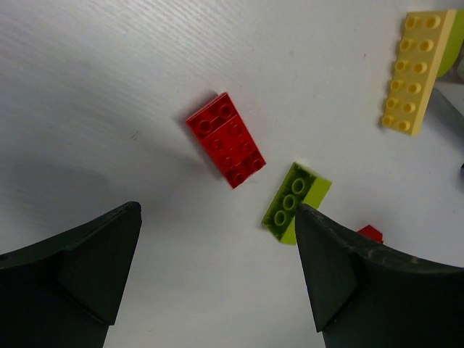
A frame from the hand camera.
Turn the image a quarter turn counterclockwise. Which of the lime green lego located at x=301, y=186 or the red lego located at x=218, y=127 would then be further left? Return JSON. -> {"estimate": "the red lego"}
From the camera's viewpoint, would 'go left of the red lego located at x=218, y=127' be a good hint for finding the lime green lego located at x=301, y=186? Return JSON. -> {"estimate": "no"}
To slide the red lego located at x=218, y=127 until it touches the lime green lego located at x=301, y=186, which way, left or right, must the red lego located at x=218, y=127 be pushed as seen in the image? Return JSON. -> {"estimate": "right"}
